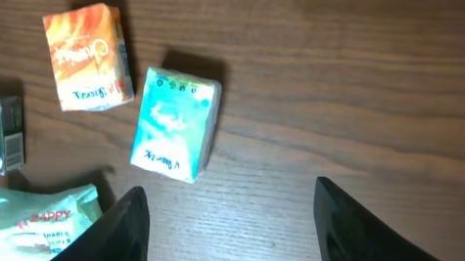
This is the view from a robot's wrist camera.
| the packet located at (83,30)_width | 0.054 metres |
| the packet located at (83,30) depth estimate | 0.229 metres |
